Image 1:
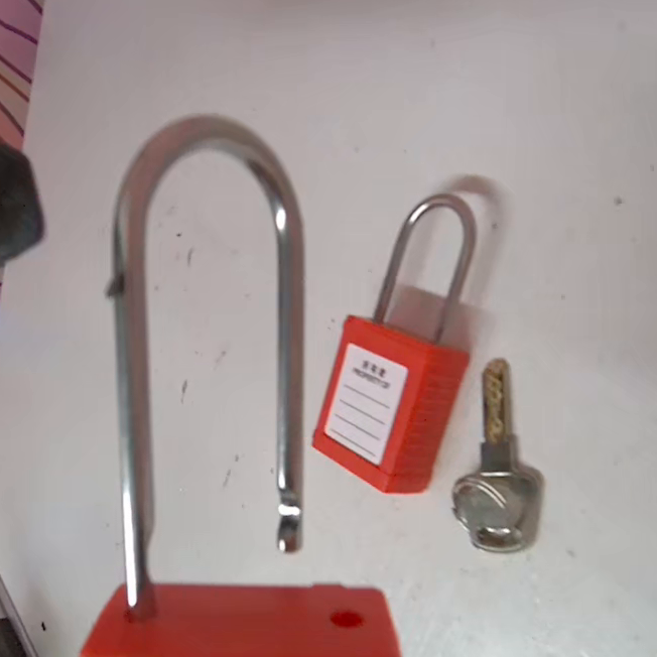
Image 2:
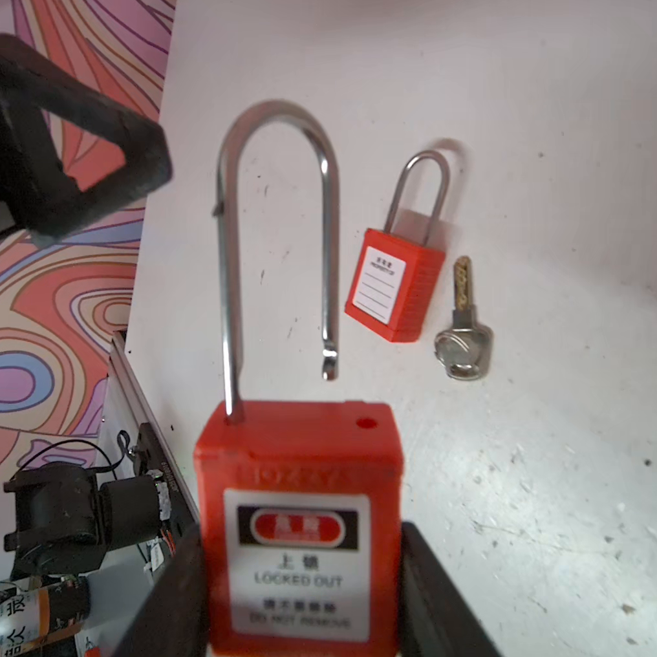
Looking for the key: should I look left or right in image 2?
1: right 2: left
1
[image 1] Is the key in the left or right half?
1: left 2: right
2
